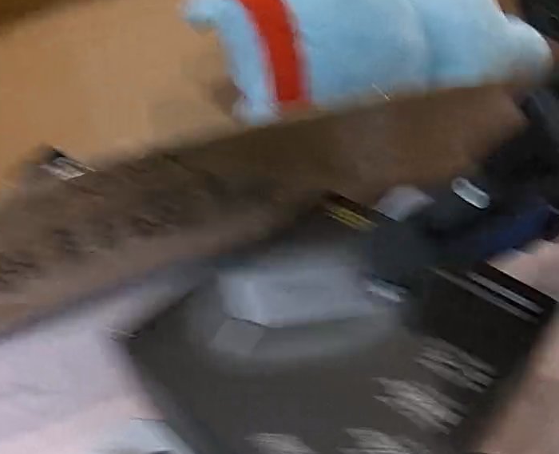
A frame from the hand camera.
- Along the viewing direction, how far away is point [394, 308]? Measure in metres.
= 0.139
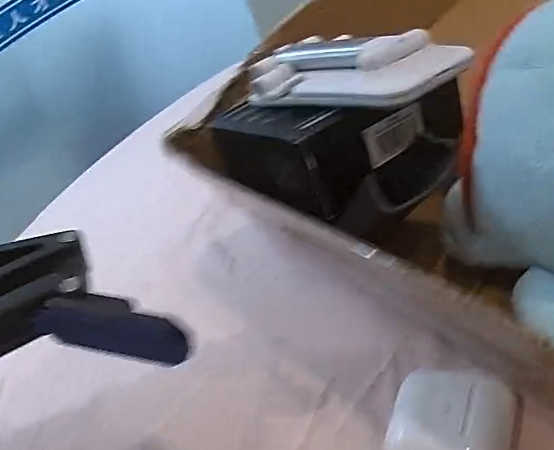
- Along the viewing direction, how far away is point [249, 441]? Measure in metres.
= 0.219
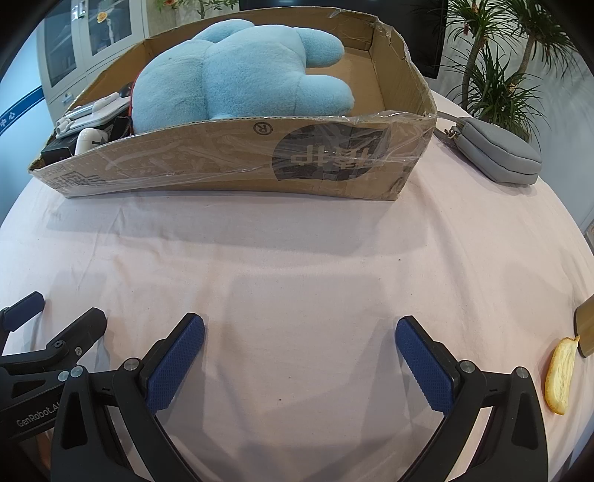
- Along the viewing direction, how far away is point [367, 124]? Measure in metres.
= 0.101
